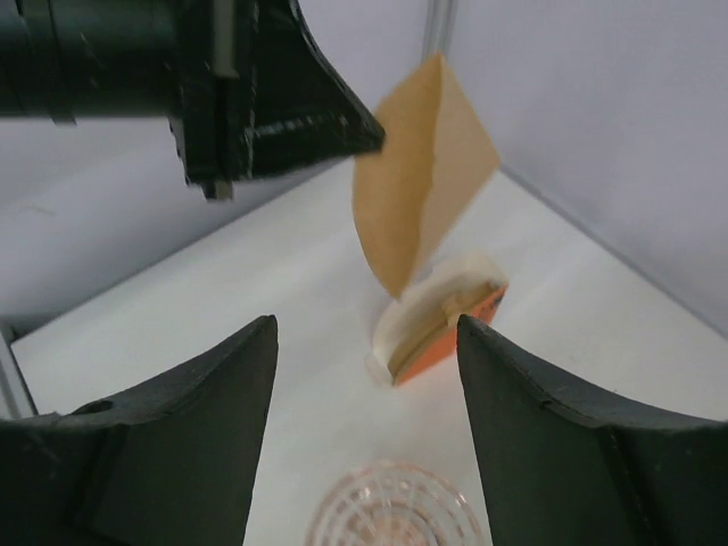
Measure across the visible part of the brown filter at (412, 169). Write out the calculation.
Real span: about 9.1 cm
Edges: (360, 240), (467, 98)
Apparent span = sqrt((467 - 360)^2 + (240 - 98)^2) = 178 px
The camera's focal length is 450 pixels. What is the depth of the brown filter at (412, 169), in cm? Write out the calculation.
Distance from the camera = focal length * real span / apparent span = 450 * 9.1 / 178 = 23.0 cm
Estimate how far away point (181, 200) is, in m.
0.616
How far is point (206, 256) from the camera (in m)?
0.617
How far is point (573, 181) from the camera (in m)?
0.644
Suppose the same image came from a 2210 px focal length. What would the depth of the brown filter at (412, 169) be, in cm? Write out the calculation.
Distance from the camera = focal length * real span / apparent span = 2210 * 9.1 / 178 = 113.0 cm
